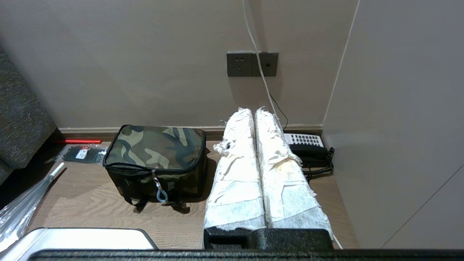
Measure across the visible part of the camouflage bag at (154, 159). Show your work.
Actual size ≈ 26.4 cm
Edges: (152, 200), (156, 126)
Size in pixels = √((156 - 152)² + (200 - 126)²) = 74 px
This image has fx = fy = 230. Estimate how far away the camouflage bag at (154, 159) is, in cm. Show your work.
Distance = focal length × actual size / size in pixels = 230 × 26.4 / 74 = 82.1 cm
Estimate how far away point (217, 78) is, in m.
0.853
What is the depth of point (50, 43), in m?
0.763
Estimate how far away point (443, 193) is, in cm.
40.6
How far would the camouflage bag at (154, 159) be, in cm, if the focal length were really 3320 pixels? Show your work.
Distance = focal length × actual size / size in pixels = 3320 × 26.4 / 74 = 1184.4 cm
